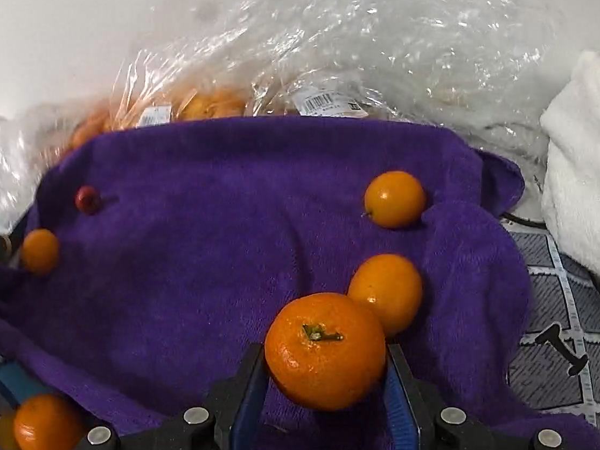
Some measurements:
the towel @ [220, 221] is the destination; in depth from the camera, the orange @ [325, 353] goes farther
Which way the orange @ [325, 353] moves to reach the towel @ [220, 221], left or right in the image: left.
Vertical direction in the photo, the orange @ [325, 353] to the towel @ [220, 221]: up.
